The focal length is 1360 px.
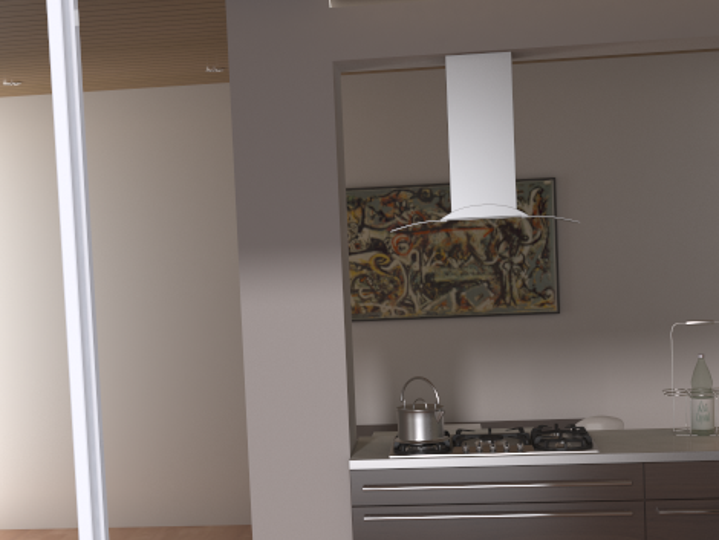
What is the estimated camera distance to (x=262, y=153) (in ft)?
17.2

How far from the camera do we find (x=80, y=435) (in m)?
1.84

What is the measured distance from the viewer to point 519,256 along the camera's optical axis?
319 inches

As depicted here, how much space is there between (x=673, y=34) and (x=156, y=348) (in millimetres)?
4175

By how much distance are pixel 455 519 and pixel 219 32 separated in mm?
2461

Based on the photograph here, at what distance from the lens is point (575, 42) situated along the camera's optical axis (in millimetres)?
5156

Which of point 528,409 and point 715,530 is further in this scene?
point 528,409

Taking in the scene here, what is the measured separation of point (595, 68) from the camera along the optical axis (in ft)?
26.4

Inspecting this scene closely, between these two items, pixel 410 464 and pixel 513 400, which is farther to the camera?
pixel 513 400

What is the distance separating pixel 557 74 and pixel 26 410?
3.82m

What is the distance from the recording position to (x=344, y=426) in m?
5.26

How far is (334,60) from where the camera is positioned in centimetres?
522

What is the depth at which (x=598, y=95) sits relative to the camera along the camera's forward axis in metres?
8.06

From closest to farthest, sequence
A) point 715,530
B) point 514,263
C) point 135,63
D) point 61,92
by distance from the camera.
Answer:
point 61,92 < point 715,530 < point 135,63 < point 514,263

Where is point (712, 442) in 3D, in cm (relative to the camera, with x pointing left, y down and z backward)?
(-135, 67, -528)

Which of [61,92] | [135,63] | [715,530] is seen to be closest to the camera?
[61,92]

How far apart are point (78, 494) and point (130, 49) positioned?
4.94 meters

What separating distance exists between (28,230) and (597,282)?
11.4 ft

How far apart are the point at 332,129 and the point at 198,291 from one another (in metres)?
3.22

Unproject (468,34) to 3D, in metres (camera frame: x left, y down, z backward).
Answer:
(-0.41, -0.88, -5.18)

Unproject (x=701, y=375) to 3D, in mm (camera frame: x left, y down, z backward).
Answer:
(-1344, 419, -5442)

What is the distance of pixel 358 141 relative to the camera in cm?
816

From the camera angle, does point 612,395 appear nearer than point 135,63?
No
